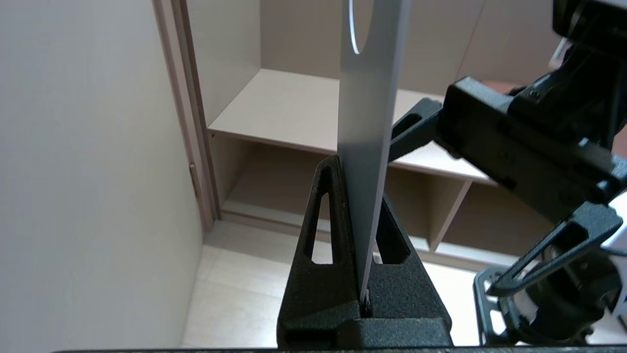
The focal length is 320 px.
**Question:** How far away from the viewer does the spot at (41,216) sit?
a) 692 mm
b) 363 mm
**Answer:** b) 363 mm

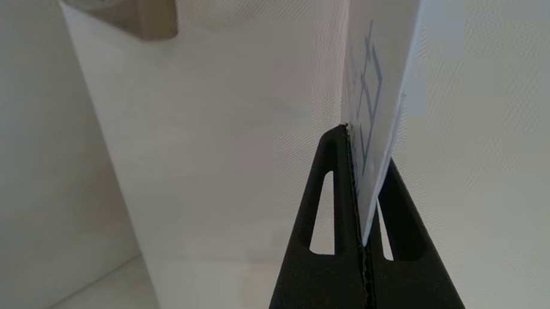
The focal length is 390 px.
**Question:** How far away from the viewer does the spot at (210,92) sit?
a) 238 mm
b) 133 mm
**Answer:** a) 238 mm

